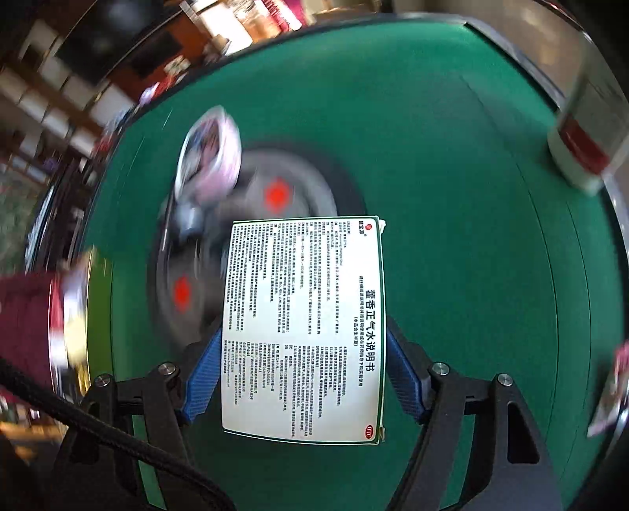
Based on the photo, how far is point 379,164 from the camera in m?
0.188

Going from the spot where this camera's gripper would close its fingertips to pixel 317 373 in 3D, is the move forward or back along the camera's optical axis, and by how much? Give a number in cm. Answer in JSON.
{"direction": "back", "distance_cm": 4.2}

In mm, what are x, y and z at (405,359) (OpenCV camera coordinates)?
(39, 38, 80)

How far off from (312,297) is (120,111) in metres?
2.814

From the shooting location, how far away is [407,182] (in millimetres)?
176

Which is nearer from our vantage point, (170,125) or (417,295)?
(417,295)

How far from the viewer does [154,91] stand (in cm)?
146.6

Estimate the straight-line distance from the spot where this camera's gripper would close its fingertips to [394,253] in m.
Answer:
0.084

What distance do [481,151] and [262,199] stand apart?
0.210 metres

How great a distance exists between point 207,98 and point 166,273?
1.007 ft

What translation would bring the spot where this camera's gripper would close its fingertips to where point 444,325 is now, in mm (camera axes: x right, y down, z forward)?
(95, 9, 10)

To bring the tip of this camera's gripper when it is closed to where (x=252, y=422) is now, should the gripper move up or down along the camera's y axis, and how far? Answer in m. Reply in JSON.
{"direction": "down", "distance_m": 0.032}

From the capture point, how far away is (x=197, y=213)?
21.2cm

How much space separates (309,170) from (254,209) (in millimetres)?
61

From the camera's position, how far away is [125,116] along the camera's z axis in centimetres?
160.0

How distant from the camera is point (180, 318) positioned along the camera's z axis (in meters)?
0.212

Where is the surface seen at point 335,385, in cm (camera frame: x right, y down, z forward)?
(1.3, 4.9, 8.4)

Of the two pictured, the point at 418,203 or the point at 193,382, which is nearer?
the point at 193,382

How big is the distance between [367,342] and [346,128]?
0.202m

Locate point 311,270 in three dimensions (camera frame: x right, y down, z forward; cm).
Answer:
(0.4, 0.5, 10.1)

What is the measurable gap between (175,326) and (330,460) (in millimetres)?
186

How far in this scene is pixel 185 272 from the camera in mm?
224

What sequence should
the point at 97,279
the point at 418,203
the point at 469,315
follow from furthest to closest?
the point at 97,279 > the point at 418,203 > the point at 469,315

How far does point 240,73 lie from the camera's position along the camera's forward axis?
0.323m

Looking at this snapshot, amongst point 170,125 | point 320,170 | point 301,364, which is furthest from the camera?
point 170,125

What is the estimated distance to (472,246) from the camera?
0.146m

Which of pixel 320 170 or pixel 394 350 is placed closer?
pixel 394 350
